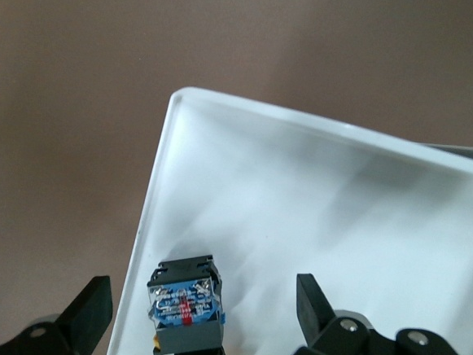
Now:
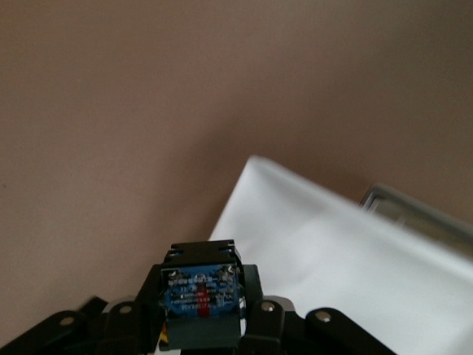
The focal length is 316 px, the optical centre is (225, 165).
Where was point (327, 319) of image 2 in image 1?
on the gripper
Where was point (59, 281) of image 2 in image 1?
[30, 308]
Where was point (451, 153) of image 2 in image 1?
[427, 99]
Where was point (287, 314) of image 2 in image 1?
on the gripper
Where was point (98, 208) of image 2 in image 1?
[60, 220]
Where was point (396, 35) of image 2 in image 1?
out of view
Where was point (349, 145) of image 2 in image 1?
[317, 108]
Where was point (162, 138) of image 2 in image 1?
[115, 132]
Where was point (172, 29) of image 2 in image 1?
[106, 14]
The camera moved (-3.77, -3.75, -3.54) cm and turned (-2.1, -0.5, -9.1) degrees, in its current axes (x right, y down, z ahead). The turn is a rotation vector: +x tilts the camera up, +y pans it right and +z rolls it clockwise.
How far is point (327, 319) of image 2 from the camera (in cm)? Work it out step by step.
Same point in image 1: it moves with the camera, so can't triangulate
Estimated depth ~ 10.5 cm
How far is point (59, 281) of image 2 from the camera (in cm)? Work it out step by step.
Same point in image 1: (30, 308)
Lens distortion: small
Without the rotation = (30, 308) rotated by (2.1, 0.5, 9.1) degrees = (18, 262)
Parallax in x = 18 - 59 = -41 px
Pixels from centre = 18 - 225 = -207 px
Depth = (focal length * move right - pixels from centre * move ahead) / parallax = (316 * (-3.77) - (-207) * (-3.54)) / (-41) = (-1191.32 - 732.78) / (-41) = -1924.1 / (-41) = 46.9 cm
